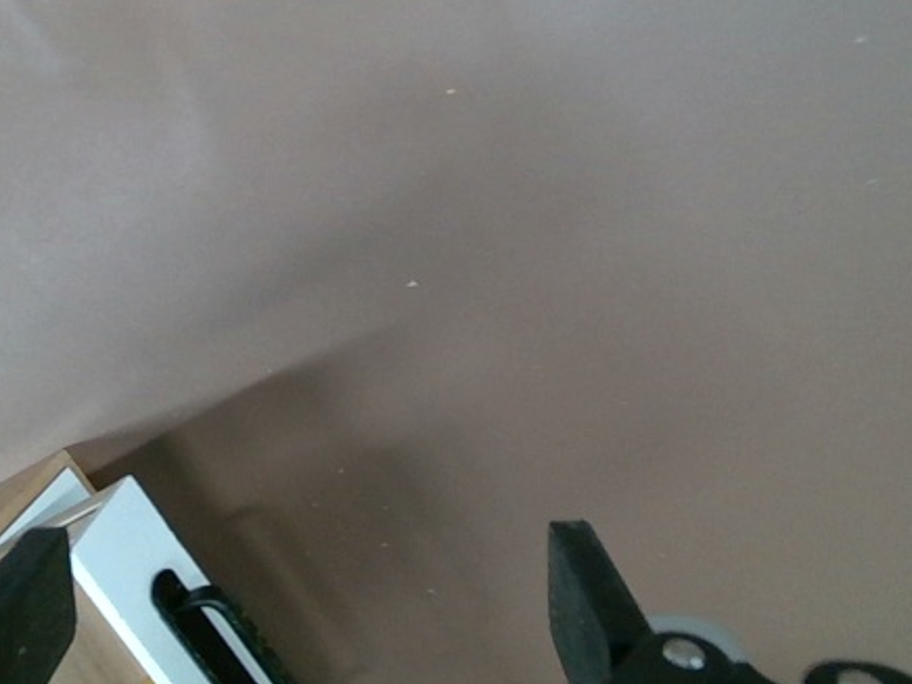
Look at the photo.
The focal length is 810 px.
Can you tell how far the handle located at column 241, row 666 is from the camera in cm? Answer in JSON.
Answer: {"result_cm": 49.3}
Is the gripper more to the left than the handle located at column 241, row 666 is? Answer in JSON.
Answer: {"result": false}
